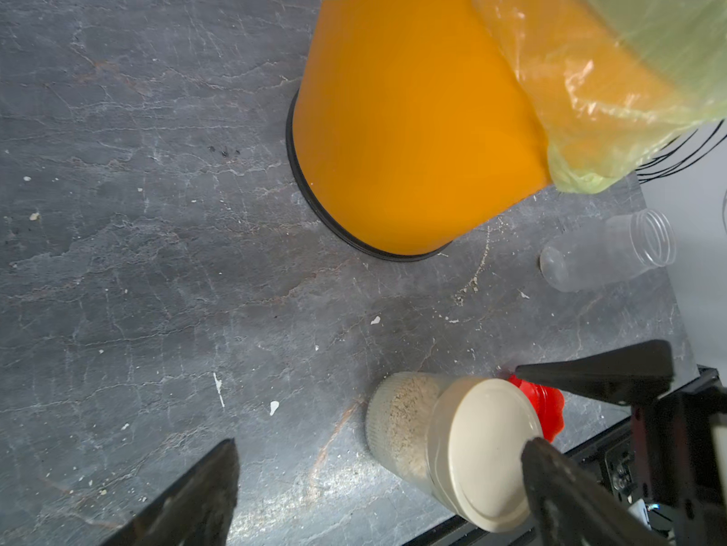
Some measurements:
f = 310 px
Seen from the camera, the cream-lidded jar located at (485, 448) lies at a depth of 17.6 centimeters.
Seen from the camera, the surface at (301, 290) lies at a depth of 28.6 centimeters.
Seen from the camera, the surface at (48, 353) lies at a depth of 21.4 centimeters.
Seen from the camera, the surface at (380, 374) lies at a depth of 29.7 centimeters.
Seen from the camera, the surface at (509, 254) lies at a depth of 40.2 centimeters.
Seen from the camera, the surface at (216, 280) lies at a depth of 26.2 centimeters.
